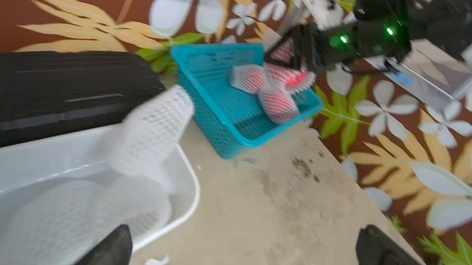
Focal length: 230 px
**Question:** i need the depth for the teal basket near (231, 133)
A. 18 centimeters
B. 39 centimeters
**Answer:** B.

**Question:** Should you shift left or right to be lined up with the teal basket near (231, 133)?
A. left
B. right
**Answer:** A.

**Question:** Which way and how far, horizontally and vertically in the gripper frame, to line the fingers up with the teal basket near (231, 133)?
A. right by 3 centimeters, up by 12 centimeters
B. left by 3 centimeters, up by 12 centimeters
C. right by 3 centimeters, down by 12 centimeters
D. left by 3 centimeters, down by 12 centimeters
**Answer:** D.

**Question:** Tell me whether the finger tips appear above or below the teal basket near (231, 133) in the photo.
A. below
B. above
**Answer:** A.

